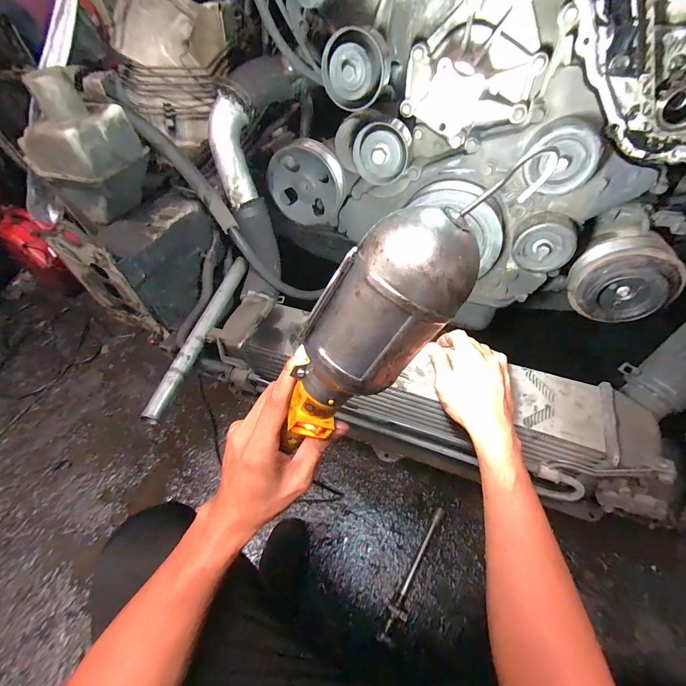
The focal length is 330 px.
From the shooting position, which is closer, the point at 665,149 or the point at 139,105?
the point at 665,149

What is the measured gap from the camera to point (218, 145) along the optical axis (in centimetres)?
56.5

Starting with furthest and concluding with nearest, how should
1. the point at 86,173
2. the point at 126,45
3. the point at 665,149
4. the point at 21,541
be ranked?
1. the point at 21,541
2. the point at 126,45
3. the point at 86,173
4. the point at 665,149

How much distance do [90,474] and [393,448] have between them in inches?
33.80

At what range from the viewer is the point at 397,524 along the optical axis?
80.6 cm

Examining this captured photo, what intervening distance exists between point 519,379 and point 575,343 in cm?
34.7

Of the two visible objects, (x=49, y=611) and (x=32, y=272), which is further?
(x=32, y=272)

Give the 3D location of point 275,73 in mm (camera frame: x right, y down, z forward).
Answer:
(-117, -464, 567)

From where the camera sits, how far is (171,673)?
28.1 centimetres

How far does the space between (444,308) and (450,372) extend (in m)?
0.231

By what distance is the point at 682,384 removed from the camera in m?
0.415

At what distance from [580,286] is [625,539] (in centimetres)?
68.5

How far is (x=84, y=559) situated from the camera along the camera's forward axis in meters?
0.766

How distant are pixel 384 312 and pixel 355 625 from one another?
797mm

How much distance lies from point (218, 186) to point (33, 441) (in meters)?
0.931

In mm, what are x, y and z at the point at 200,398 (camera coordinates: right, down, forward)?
(-418, 163, 969)

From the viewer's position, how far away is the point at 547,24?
0.373 meters

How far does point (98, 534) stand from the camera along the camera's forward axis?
79.2 cm

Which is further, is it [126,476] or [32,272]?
[32,272]

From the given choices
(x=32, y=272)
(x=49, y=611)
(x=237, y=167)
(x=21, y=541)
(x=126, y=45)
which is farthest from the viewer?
(x=32, y=272)

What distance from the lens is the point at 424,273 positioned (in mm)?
178

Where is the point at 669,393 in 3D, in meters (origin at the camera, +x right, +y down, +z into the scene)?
(0.417, 0.065, 0.420)

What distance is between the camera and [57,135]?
0.440 m
